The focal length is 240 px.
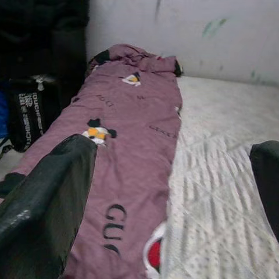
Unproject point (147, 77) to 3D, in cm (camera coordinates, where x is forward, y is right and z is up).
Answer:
(117.1, 4.0, 30.7)

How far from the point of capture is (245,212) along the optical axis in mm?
559

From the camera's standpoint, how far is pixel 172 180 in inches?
25.28

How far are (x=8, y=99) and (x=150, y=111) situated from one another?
2.546 ft

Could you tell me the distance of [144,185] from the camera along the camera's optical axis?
580 mm

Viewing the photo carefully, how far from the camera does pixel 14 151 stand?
4.323 feet

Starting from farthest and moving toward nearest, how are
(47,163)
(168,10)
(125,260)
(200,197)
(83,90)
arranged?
(168,10)
(83,90)
(200,197)
(125,260)
(47,163)

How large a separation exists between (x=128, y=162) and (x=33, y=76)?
0.766m

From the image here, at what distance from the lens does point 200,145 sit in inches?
30.91

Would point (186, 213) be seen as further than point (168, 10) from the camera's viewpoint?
No

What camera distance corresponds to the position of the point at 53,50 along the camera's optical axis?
1.063m

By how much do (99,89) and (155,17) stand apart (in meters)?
0.554

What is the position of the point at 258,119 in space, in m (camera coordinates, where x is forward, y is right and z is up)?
(0.967, 0.506, 0.087)

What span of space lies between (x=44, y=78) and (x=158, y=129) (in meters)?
0.665

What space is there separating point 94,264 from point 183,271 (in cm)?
17.8

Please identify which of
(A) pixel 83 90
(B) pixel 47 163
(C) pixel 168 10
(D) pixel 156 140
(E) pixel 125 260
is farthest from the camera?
(C) pixel 168 10

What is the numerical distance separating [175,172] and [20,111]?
91.5 centimetres

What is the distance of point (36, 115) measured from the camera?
1.241 m

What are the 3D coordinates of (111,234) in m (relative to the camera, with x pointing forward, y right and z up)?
(0.464, -0.054, -0.184)

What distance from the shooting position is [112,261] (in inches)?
16.13

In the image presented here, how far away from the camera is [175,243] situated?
48.8cm

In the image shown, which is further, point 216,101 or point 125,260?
point 216,101

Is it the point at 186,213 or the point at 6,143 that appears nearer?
the point at 186,213
